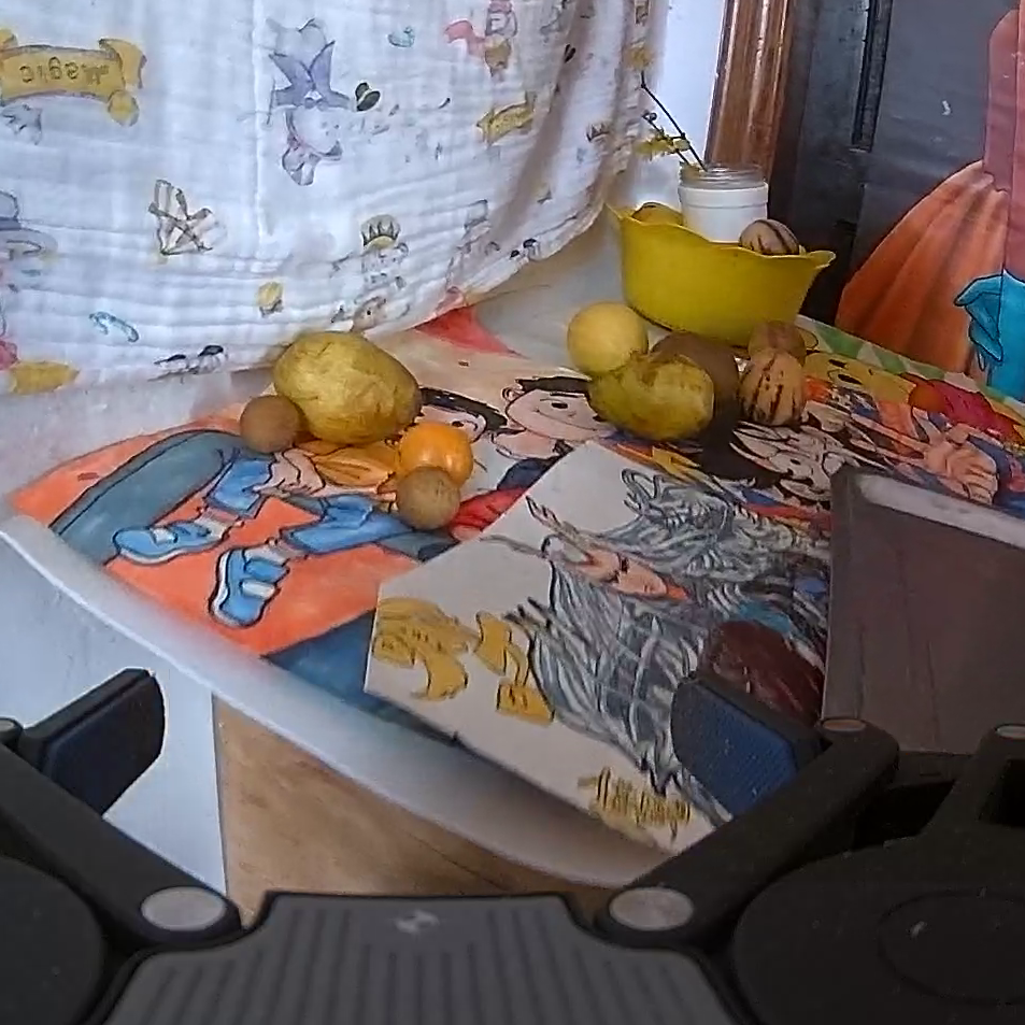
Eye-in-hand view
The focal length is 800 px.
Question: To bring the girl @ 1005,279 to the yellow bowl @ 694,283, should the robot move it toward the left or the right side of the image? Answer in JSON.
Answer: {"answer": "left"}

Question: Should the yellow-green fruit @ 354,395 go down or up in the frame in order to reach the white jar? Answer in JSON.
Answer: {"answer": "up"}

Question: Does sliding the yellow-green fruit @ 354,395 across to the yellow bowl @ 694,283 bring it closer to the camera or take it farther from the camera? Answer in JSON.
Answer: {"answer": "farther"}

